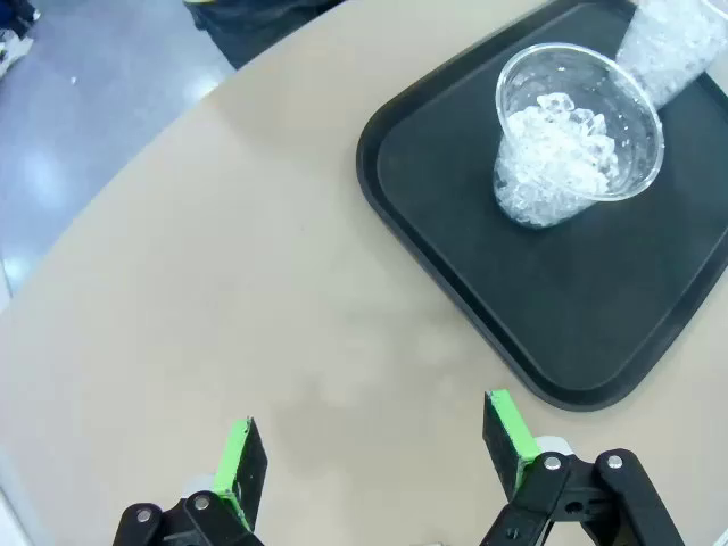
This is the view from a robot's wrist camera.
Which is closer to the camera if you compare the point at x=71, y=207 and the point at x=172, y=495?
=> point at x=172, y=495
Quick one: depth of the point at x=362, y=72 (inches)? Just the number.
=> 11.9
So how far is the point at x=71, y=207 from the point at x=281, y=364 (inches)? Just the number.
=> 59.7
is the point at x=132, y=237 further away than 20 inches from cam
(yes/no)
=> no
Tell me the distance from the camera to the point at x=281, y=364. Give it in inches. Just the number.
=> 11.0
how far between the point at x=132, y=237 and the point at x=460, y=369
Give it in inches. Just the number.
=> 11.1
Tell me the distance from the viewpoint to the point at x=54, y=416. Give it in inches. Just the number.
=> 11.6
